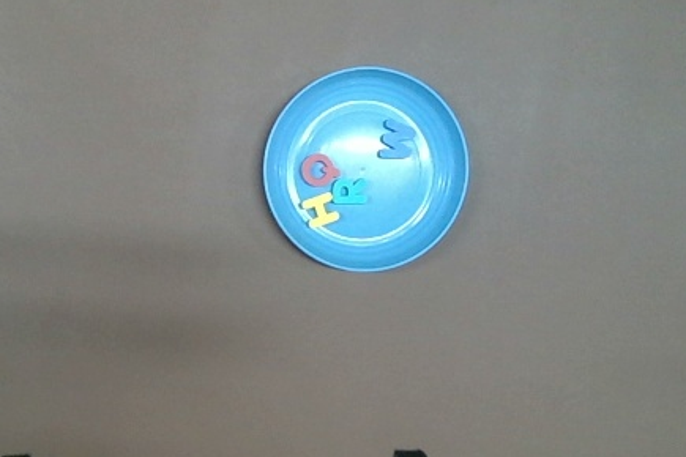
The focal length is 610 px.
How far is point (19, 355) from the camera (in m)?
0.642
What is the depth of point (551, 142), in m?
0.603
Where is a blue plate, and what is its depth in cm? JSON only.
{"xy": [366, 161], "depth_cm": 60.7}
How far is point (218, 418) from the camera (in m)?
0.643
